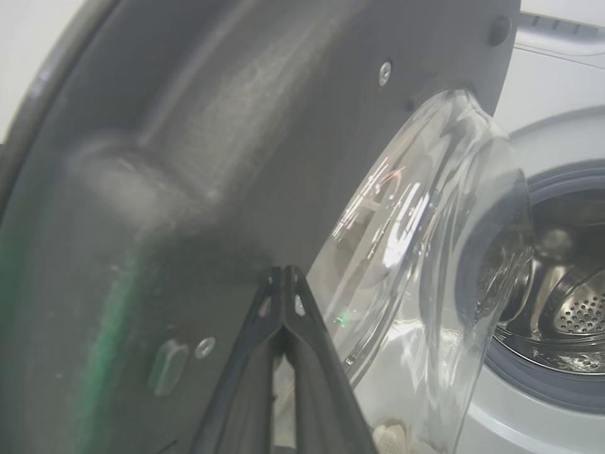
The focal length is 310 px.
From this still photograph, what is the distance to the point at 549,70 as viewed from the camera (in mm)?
360

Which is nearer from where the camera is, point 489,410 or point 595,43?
point 595,43

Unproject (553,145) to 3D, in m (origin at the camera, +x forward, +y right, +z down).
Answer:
(0.374, 0.300, -0.097)

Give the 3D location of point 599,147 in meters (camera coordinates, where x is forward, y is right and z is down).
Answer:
(0.350, 0.336, -0.090)

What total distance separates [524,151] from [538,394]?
34.1 cm

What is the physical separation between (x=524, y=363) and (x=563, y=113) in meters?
0.341

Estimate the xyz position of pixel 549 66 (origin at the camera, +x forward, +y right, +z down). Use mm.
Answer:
(359, 290, -188)

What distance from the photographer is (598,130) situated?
1.135 ft

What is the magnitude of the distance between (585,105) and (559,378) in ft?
1.175

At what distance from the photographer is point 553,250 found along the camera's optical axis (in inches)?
16.68

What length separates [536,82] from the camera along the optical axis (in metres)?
0.370

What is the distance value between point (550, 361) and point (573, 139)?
0.989 ft

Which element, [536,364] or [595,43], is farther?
[536,364]

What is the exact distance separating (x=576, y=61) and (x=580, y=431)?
47.6 centimetres

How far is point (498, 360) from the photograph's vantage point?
470 mm

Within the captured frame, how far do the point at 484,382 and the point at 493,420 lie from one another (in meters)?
0.057

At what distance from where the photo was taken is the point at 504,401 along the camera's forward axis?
18.45 inches

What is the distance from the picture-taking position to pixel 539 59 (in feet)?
1.194

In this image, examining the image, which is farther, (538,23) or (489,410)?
(489,410)

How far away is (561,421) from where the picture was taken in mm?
432

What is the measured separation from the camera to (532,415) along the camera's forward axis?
0.452 metres
